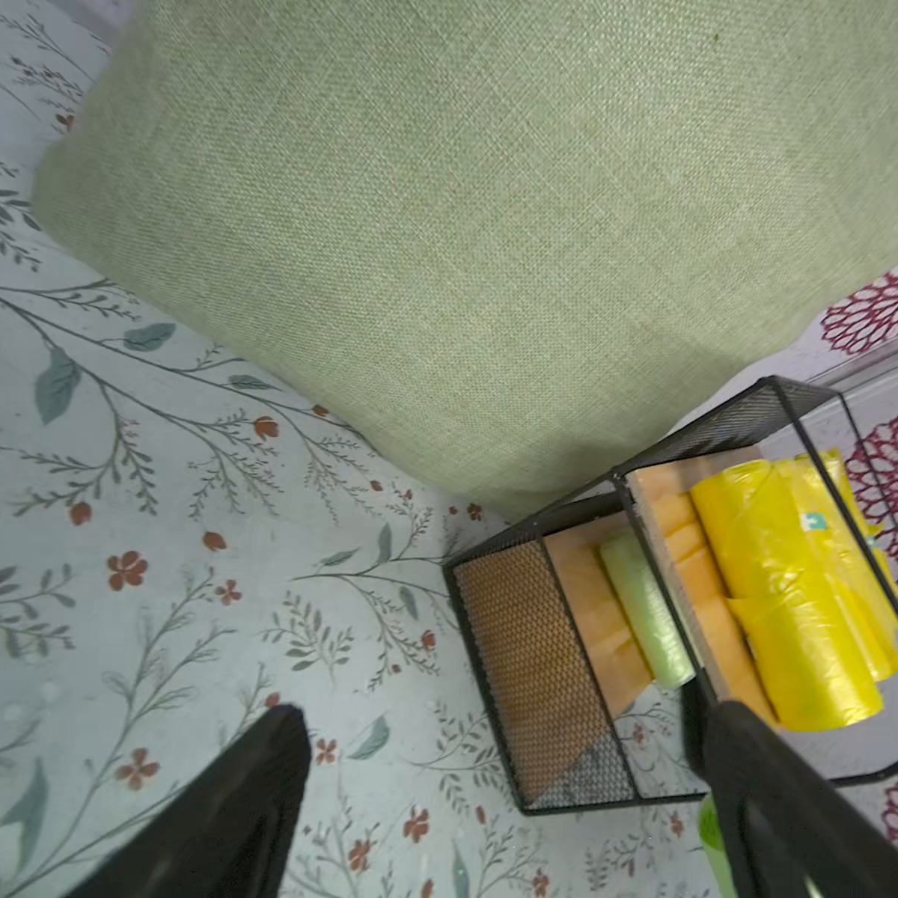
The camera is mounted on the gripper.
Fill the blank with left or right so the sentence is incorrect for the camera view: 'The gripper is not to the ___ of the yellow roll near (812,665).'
left
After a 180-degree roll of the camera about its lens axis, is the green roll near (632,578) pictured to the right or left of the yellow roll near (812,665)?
right
